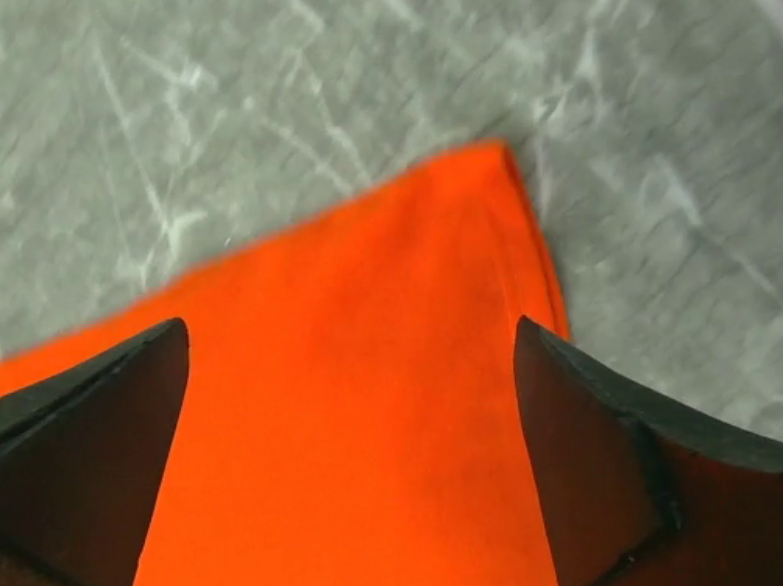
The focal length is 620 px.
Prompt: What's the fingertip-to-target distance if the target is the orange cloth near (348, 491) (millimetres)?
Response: 158

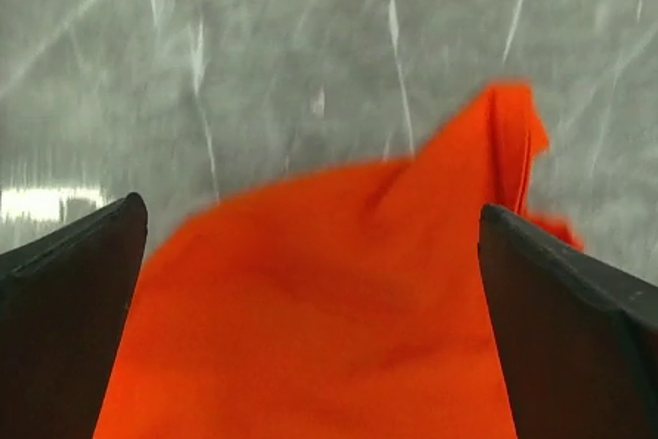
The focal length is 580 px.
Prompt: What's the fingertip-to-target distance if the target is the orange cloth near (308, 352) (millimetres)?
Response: 139

